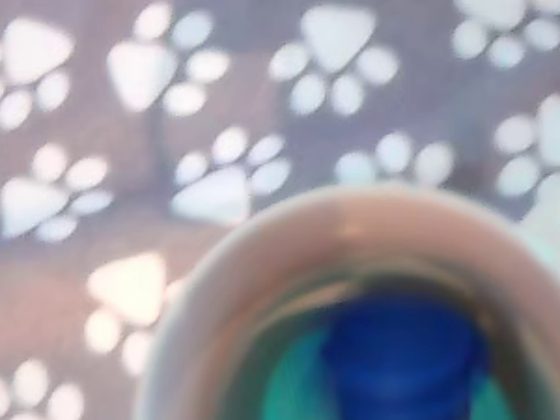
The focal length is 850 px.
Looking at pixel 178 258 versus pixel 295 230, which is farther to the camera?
pixel 178 258

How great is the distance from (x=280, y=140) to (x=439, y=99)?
4.5 centimetres

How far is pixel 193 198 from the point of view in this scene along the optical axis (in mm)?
230

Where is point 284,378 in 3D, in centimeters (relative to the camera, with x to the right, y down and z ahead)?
(0.1, 3.6, 18.0)

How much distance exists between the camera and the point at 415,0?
24.0cm

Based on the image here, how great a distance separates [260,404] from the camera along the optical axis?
0.575 ft

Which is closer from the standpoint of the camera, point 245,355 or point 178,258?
point 245,355

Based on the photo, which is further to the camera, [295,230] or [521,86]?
[521,86]

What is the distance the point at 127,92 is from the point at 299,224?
107 mm

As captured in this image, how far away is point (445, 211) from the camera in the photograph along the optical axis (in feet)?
0.484

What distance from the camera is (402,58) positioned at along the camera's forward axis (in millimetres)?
236

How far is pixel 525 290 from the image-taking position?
5.91 inches

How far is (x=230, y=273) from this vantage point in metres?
0.154

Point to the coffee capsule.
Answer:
[402,409]

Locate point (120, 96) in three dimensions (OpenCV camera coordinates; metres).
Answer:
(-0.045, -0.032, 0.246)

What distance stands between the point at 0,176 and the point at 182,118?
0.053 meters

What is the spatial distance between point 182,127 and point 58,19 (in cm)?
5.0

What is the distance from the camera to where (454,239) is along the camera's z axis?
0.154 meters
